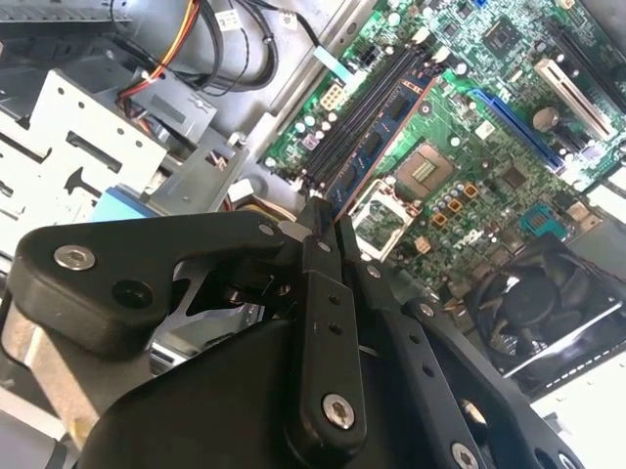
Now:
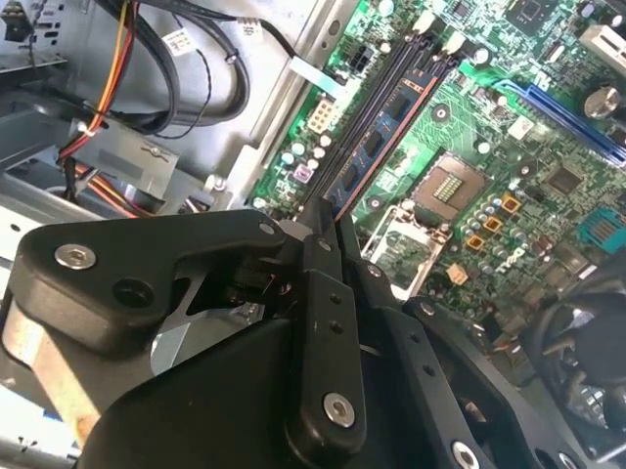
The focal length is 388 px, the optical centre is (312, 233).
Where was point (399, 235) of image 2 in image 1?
[380, 206]
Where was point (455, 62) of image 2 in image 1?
[440, 69]
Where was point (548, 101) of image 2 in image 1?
[507, 111]
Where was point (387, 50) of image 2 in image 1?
[390, 52]
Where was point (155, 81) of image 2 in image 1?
[200, 48]
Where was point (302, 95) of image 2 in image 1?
[319, 78]
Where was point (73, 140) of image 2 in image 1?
[134, 84]
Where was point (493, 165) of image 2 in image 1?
[461, 157]
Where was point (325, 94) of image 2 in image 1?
[337, 79]
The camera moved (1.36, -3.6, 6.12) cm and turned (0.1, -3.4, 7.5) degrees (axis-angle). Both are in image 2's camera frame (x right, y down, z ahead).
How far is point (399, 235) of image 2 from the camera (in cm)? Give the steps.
Same point in image 1: (380, 206)
Lens distortion: small
With the camera's turn undone = (380, 206) rotated by (-0.1, 3.4, -7.5) degrees = (400, 196)
Parallax in y = 196 - 235 = -39 px
Pixels from centre = 196 - 233 = -37 px
Depth = (focal length × move down - pixels from centre × move ahead) / parallax = (388 × (-3.6) - (-37) × 6.12) / (-39) = (-1396.8 - (-226.44)) / (-39) = -1170.36 / (-39) = 30.0 cm
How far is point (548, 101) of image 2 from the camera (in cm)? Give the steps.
Same point in image 1: (507, 111)
Lens distortion: small
With the camera's turn undone = (507, 111) rotated by (-0.1, 3.4, -7.5) degrees = (518, 81)
Parallax in x = 518 - 548 = -30 px
Pixels from centre = 518 - 312 = 206 px
Depth = (focal length × move right - pixels from centre × move ahead) / parallax = (388 × 1.36 - 206 × 6.12) / (-30) = (527.68 - 1260.72) / (-30) = -733.04 / (-30) = 24.4 cm
